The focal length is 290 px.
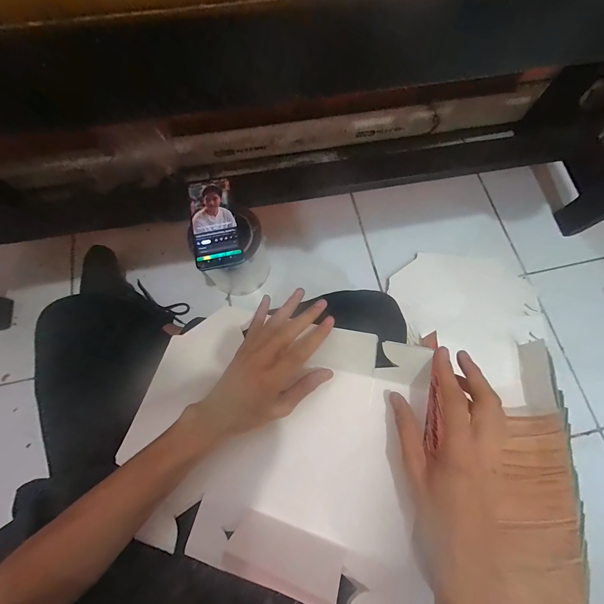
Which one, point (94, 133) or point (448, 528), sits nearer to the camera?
point (448, 528)

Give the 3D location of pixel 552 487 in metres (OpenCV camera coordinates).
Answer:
(0.354, 0.263, 0.404)

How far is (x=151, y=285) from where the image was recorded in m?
0.570

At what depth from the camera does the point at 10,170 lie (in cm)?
46.9

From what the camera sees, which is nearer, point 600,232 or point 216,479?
point 216,479

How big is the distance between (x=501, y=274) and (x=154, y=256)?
705mm

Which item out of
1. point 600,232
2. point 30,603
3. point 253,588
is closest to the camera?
point 30,603

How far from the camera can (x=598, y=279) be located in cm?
59.1

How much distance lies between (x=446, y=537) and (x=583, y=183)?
2.266ft

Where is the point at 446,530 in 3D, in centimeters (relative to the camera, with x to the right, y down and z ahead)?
(11.7, 18.4, 23.0)

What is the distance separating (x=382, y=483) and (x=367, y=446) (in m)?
0.037

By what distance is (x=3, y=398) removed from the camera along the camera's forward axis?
0.504 m

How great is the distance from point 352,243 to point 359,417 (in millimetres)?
385

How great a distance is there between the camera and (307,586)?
10.53 inches

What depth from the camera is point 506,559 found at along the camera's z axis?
0.402 m

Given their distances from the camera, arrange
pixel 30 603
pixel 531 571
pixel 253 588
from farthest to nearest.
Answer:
pixel 531 571, pixel 253 588, pixel 30 603

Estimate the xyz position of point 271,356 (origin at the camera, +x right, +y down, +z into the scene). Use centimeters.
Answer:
(-3.1, 5.7, 29.5)

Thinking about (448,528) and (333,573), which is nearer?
(448,528)

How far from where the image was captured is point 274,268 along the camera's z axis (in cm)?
56.9

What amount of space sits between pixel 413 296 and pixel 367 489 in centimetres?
36.4

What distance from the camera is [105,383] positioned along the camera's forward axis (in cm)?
41.7

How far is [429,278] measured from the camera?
57.3cm

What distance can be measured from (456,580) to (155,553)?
0.989 feet
